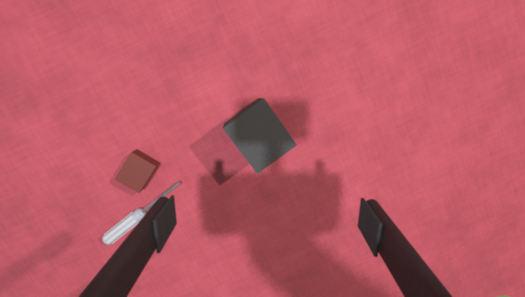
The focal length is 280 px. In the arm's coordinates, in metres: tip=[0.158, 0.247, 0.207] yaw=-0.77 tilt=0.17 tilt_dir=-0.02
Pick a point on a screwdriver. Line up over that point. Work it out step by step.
Screwdriver: pixel (131, 220)
Where the gripper would land: (249, 156)
Error right in the picture ≈ -0.131 m
Error up in the picture ≈ -0.083 m
Picture right, in the arm's axes = (cos(yaw), sin(yaw)) = (cos(-0.77), sin(-0.77)) = (0.718, -0.696)
Picture up, in the arm's axes = (-sin(yaw), cos(yaw)) = (0.696, 0.718)
Move = error right × picture right + error up × picture up = -0.131 × (0.718, -0.696) + (-0.083) × (0.696, 0.718) = (-0.152, 0.032) m
Target = tip + move = (0.158, 0.247) + (-0.152, 0.032) = (0.006, 0.279) m
Length of the move = √((-0.152)² + 0.032²) = 0.155 m
Lined up before the move (within 0.02 m)? 0.155 ≥ 0.02, so no
